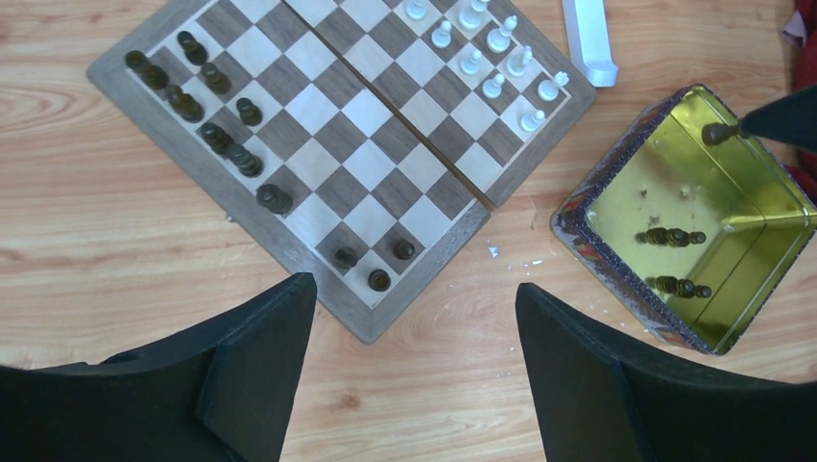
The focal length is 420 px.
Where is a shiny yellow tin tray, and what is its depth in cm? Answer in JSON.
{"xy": [668, 182], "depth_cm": 39.3}
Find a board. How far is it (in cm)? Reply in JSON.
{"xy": [466, 122], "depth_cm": 34.0}
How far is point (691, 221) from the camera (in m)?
0.395
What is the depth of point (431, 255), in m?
0.328
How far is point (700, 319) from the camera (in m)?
0.378
